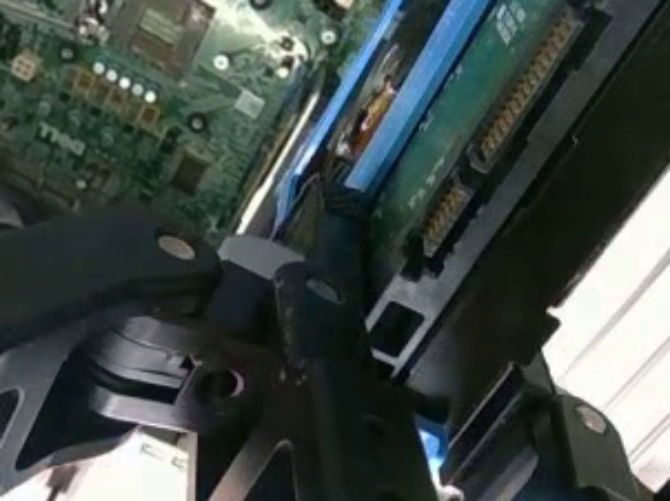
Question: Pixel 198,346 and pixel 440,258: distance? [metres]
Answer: Best guess: 0.042 metres.

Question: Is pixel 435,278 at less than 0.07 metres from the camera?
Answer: No.

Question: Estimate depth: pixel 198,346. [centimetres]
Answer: Roughly 10.9 centimetres from the viewpoint.

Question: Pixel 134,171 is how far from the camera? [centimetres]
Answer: That's 49.3 centimetres.

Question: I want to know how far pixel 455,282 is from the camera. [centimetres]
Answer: Roughly 13.2 centimetres.

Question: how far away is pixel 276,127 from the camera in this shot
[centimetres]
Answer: Looks like 47.2 centimetres.

